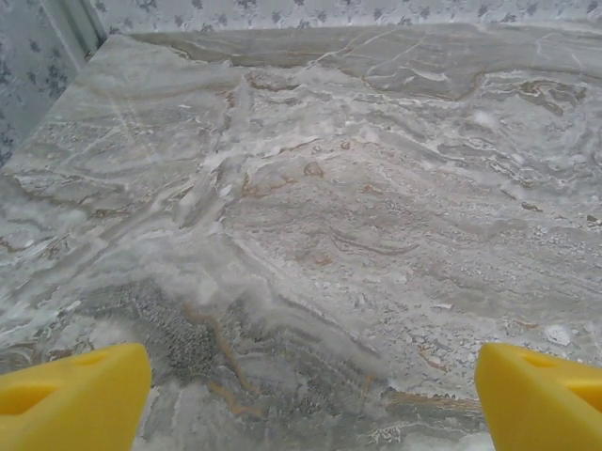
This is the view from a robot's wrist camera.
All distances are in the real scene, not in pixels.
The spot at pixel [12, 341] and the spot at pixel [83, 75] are 11 inches apart.
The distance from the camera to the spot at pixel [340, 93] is 12 inches.
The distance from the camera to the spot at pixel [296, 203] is 9 inches.
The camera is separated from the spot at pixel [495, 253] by 8 inches.
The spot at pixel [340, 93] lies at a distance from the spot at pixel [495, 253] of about 7 inches.
